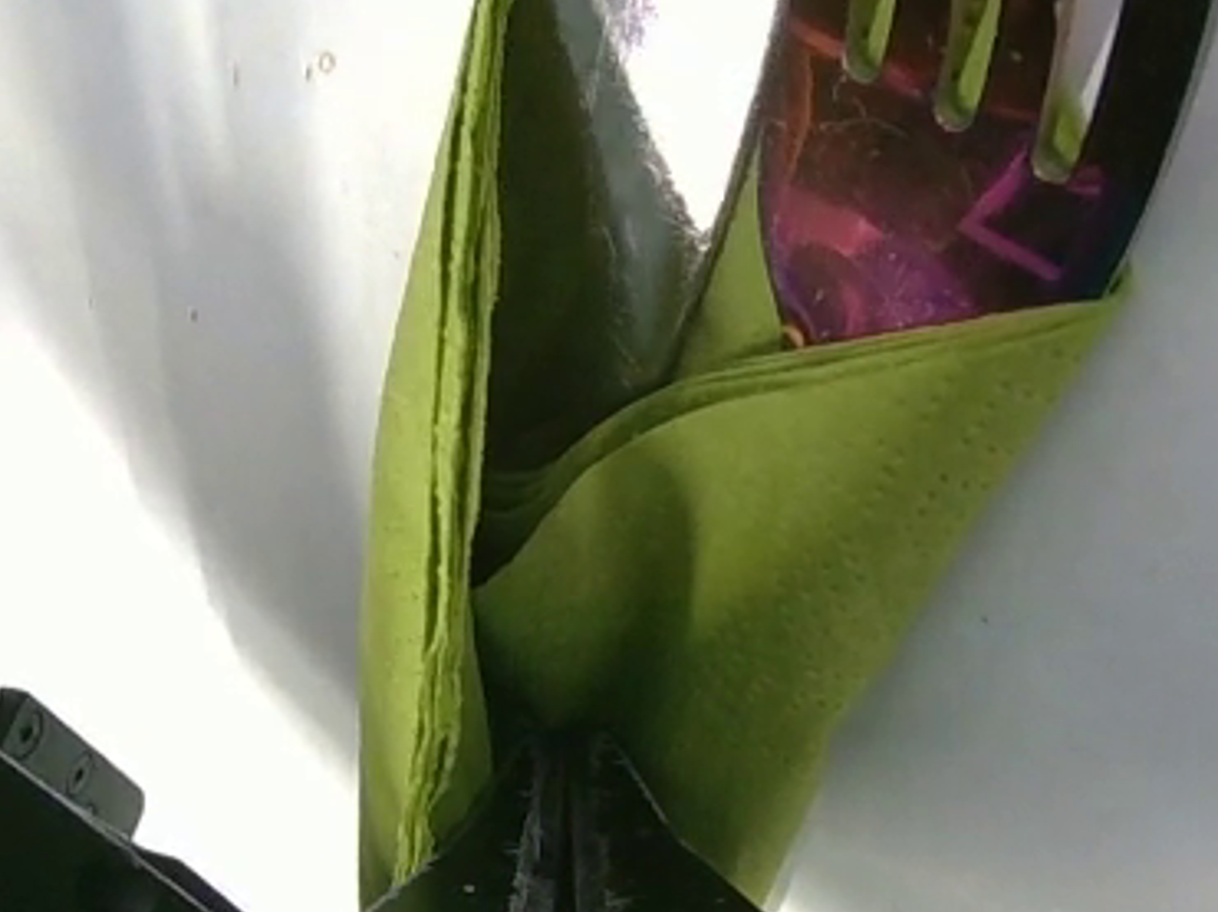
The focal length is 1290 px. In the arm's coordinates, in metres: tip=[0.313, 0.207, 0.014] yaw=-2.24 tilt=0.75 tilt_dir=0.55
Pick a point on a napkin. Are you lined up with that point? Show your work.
Napkin: at (798, 567)
Spot straight below the gripper: (590, 734)
Error right in the image ~ 0.031 m
Error up in the image ~ 0.042 m
Image right, in the arm's axes = (cos(yaw), sin(yaw)) = (cos(-2.24), sin(-2.24)) = (-0.620, -0.784)
Image up, in the arm's axes = (-sin(yaw), cos(yaw)) = (0.784, -0.620)
Move = error right * image right + error up * image up = 0.031 * (-0.620, -0.784) + 0.042 * (0.784, -0.620) = (0.014, -0.050) m
Target = tip + move = (0.313, 0.207) + (0.014, -0.050) = (0.327, 0.157) m
Length of the move = sqrt(0.014**2 + (-0.050)**2) = 0.052 m
Lined up (within 0.02 m)? 0.052 >= 0.02, so no
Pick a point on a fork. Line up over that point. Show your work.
Fork: at (962, 172)
Spot straight below the gripper: (590, 734)
Error right in the image ~ 0.038 m
Error up in the image ~ 0.076 m
Image right, in the arm's axes = (cos(yaw), sin(yaw)) = (cos(-2.24), sin(-2.24)) = (-0.620, -0.784)
Image up, in the arm's axes = (-sin(yaw), cos(yaw)) = (0.784, -0.620)
Move = error right * image right + error up * image up = 0.038 * (-0.620, -0.784) + 0.076 * (0.784, -0.620) = (0.036, -0.077) m
Target = tip + move = (0.313, 0.207) + (0.036, -0.077) = (0.349, 0.130) m
Length of the move = sqrt(0.036**2 + (-0.077)**2) = 0.085 m
Lined up already (within 0.02 m)? 0.085 >= 0.02, so no
